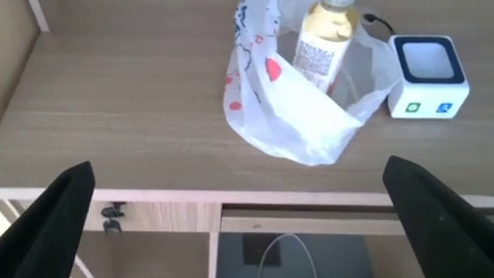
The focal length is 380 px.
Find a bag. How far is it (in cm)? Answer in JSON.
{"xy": [291, 120], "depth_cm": 46.5}
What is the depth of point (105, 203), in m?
0.507
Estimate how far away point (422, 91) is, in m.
0.512
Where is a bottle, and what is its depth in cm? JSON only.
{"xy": [330, 21], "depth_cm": 44.0}
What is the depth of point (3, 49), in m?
0.570
